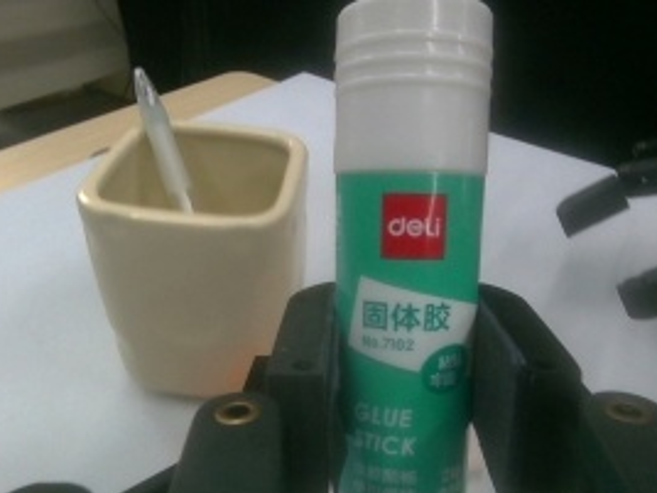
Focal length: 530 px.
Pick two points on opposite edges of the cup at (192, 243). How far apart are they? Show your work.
Actual span ~ 12.6 cm
Edge pixels: (192, 123), (192, 396)
Apparent span = 396 - 123 = 273 px
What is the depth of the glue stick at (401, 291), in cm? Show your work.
Actual span ~ 2.2 cm
Edge pixels: (336, 290), (476, 294)
Apparent span = sqrt((476 - 336)**2 + (294 - 290)**2) = 140 px
Distance from the camera = focal length * actual span / apparent span = 530 * 2.2 / 140 = 8.3 cm
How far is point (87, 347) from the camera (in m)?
0.28
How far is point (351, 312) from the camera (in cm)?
8.4
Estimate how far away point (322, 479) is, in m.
0.07
